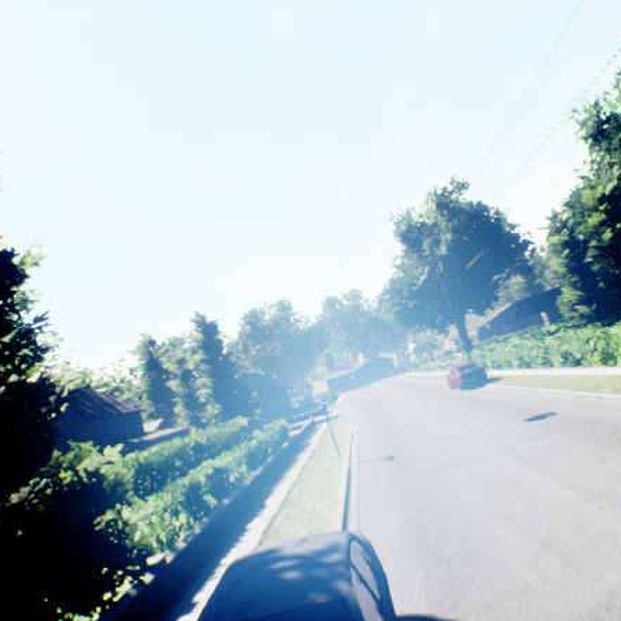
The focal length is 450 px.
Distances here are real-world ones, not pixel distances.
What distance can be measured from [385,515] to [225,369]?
45.1m

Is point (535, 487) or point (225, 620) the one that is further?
point (535, 487)

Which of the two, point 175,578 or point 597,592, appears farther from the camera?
point 175,578

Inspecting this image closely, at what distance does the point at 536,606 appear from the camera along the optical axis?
4.90 meters

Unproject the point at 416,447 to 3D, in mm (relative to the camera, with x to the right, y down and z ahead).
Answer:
(3916, 5066, 15964)

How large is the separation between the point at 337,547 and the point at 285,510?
912 cm

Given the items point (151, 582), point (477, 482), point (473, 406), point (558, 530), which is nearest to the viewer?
point (558, 530)

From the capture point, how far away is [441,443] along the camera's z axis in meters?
15.3

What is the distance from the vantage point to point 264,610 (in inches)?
138

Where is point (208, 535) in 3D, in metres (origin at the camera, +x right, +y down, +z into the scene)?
(-2.55, 5.72, 11.09)

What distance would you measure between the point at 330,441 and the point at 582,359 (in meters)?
13.9

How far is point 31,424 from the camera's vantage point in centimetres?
691

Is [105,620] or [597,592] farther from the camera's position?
[105,620]

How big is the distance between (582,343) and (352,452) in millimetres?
12205

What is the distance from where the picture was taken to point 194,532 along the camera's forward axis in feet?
34.5

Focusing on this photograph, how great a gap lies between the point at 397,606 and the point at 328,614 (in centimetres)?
325

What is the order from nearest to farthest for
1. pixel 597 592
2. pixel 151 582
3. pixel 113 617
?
1. pixel 597 592
2. pixel 113 617
3. pixel 151 582

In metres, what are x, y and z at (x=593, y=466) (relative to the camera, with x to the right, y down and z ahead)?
(5.64, 3.13, 8.50)

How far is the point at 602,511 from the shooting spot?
659cm

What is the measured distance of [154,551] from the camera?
7471 millimetres

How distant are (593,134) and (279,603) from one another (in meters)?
71.2

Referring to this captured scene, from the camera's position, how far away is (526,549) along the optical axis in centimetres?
623

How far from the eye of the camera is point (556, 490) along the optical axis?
7960 millimetres
